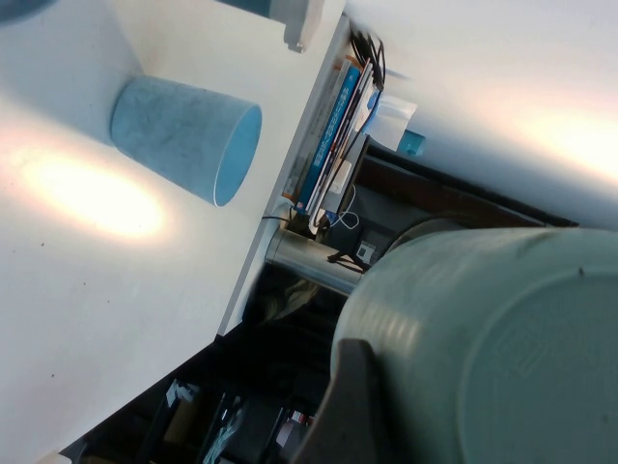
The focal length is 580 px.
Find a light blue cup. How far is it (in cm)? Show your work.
Pixel: (196, 135)
Edge pixels: (112, 114), (251, 160)
Apparent span = √((251 - 112)² + (160 - 114)²) = 146 px
Physical span ≈ 10.8 cm
Depth = focal length × physical span / apparent span = 580 × 10.8 / 146 = 42.9 cm
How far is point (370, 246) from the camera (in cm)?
260.7
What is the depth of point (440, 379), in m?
0.095
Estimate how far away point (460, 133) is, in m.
1.680
